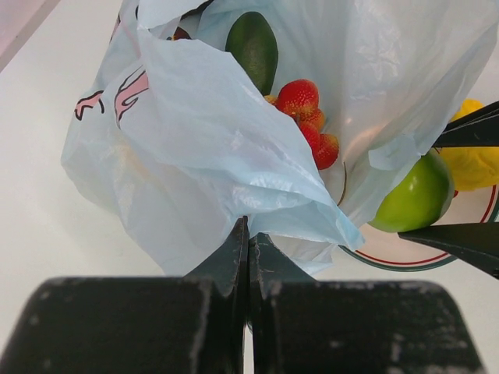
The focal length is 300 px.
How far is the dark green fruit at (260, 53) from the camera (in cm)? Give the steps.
True size ~ 6.6 cm
Edges: (235, 22), (275, 71)
Apparent size = sqrt((275 - 235)**2 + (71 - 22)**2) = 63 px
Distance from the camera = focal length * true size / apparent size = 300 * 6.6 / 63 = 31.4 cm
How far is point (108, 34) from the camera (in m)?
0.398
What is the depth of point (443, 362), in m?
0.028
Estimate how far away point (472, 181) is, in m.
0.278
